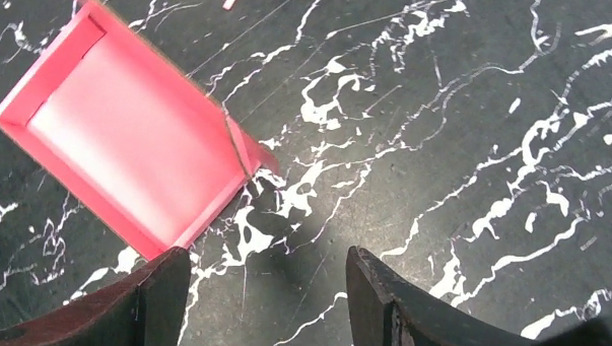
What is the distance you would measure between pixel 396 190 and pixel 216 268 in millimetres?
115

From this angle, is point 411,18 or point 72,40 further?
point 411,18

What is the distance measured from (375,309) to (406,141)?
17.5cm

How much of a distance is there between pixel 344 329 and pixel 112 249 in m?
0.146

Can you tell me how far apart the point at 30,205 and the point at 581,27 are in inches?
13.56

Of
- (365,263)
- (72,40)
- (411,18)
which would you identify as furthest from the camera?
(411,18)

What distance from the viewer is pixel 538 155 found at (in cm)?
26.5

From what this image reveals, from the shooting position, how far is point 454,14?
0.270 metres

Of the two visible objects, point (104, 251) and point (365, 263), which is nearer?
point (365, 263)

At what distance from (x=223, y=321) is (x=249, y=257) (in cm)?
4.1

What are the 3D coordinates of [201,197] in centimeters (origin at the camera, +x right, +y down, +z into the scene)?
(-6.1, 1.4, 25.6)

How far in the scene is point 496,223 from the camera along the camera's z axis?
0.856 feet

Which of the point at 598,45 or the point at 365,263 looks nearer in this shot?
the point at 365,263

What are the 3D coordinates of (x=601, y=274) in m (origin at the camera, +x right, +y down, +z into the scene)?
(0.173, 0.060, 0.260)

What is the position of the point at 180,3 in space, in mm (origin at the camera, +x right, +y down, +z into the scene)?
(-76, -101, 267)

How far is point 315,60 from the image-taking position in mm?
266

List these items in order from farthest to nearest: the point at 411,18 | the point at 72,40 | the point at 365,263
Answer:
the point at 411,18 > the point at 72,40 > the point at 365,263

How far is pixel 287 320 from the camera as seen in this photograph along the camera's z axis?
254 millimetres

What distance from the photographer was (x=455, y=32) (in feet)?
0.884

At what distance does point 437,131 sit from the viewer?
10.42 inches

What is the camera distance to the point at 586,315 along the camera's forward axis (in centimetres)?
25.8

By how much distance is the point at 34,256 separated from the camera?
25.3 centimetres

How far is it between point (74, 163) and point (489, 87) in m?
0.250
